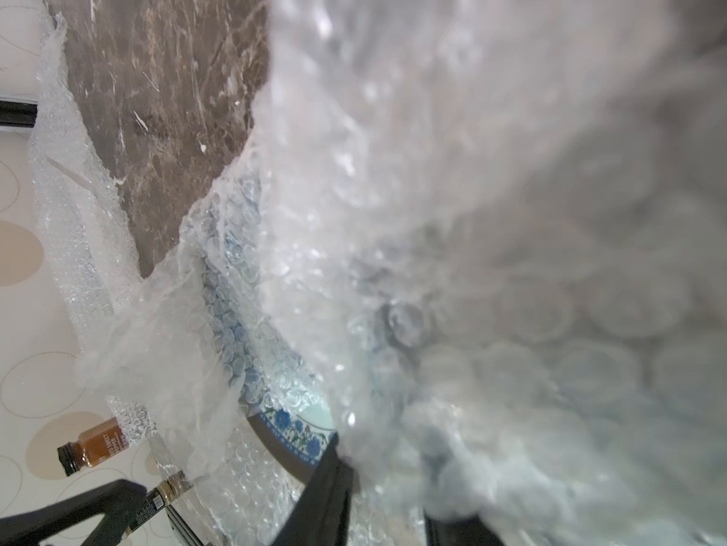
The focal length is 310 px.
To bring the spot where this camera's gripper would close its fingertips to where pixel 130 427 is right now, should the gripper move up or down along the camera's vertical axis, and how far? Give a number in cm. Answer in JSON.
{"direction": "down", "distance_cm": 14.7}

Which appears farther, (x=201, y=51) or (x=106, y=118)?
(x=106, y=118)

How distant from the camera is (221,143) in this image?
181 mm

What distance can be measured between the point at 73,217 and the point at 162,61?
0.367 meters

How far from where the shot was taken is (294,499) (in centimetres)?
22.9

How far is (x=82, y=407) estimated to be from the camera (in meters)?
0.615

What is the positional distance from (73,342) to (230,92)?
68.8 centimetres

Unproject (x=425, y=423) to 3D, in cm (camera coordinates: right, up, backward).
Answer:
(2.0, -4.4, -9.6)

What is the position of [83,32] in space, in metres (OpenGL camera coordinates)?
(-0.251, 0.202, -0.293)

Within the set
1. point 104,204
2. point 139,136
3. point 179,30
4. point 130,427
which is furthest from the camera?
point 130,427

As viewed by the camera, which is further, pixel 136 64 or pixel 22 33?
pixel 22 33

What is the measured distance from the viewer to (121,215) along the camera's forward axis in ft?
1.135

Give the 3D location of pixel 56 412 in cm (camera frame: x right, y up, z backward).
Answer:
(-54.7, -23.2, -59.2)

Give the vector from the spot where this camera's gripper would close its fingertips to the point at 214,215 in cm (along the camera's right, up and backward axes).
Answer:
(-8.3, 7.7, -6.7)

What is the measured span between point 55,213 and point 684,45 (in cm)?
65.2

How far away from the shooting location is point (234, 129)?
169mm

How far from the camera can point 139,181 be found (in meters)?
0.291

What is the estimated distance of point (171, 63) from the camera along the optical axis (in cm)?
19.9

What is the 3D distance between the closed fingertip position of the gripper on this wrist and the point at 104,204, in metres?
0.420

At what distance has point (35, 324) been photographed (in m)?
0.588

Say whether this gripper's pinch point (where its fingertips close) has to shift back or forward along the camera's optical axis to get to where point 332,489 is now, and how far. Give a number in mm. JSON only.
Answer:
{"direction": "back", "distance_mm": 25}

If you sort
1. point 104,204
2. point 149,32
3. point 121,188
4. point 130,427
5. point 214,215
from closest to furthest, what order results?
point 214,215, point 149,32, point 121,188, point 104,204, point 130,427

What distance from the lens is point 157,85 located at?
0.219 m

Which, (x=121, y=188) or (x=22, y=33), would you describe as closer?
(x=121, y=188)

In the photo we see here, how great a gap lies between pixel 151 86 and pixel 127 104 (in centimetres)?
6.1

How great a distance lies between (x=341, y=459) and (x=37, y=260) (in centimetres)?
78.2
